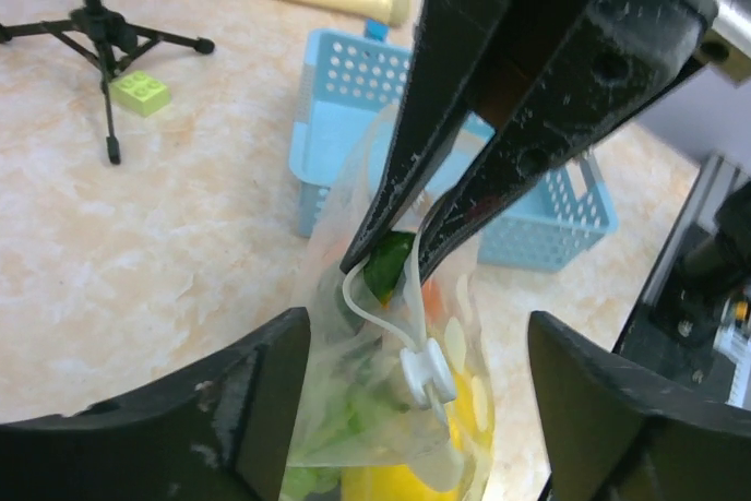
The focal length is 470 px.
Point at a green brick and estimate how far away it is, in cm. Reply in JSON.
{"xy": [139, 92], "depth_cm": 43.9}
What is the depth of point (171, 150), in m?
0.438
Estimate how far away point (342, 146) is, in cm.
50.2
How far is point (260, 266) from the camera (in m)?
0.398
